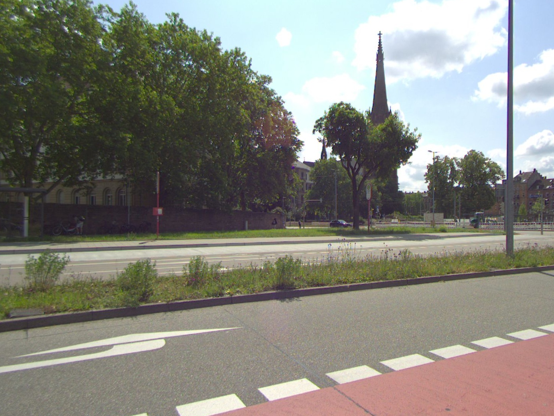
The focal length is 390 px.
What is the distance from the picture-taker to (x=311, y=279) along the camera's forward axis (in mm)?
7599

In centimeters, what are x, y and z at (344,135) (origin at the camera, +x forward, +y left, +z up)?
(3365, -575, 601)

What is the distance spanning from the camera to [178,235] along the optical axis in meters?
22.4

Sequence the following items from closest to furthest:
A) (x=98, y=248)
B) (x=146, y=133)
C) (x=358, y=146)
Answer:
(x=98, y=248), (x=146, y=133), (x=358, y=146)

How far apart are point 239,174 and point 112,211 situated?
16842 mm

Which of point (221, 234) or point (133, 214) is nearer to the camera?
point (221, 234)

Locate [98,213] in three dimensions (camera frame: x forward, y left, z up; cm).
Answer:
(3202, 1431, -45)

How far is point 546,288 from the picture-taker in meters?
7.60

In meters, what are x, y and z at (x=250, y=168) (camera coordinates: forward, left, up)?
(41.64, 2.81, 4.00)

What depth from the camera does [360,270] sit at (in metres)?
8.42

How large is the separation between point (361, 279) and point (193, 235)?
16.2 meters

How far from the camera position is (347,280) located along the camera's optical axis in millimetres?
7684

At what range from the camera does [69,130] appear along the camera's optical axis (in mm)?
27682

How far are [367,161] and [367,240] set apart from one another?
1189 centimetres

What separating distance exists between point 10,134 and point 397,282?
30887mm

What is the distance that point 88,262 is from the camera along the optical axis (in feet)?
41.3

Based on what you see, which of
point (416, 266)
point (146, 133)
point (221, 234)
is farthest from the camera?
point (146, 133)

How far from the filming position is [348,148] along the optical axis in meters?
33.1

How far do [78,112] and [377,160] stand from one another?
26556mm

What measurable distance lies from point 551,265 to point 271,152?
3712 cm

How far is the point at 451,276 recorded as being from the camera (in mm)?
8784

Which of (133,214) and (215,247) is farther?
(133,214)
